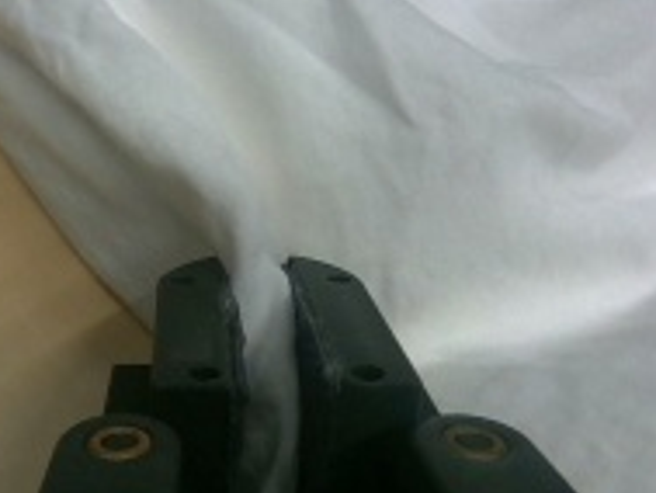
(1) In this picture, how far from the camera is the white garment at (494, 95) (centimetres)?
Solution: 15.6 centimetres
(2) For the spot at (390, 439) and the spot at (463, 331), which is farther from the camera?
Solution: The spot at (463, 331)
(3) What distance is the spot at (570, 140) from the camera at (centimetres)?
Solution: 16.0 centimetres
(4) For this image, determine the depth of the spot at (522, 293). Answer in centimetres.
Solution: 12.7 centimetres
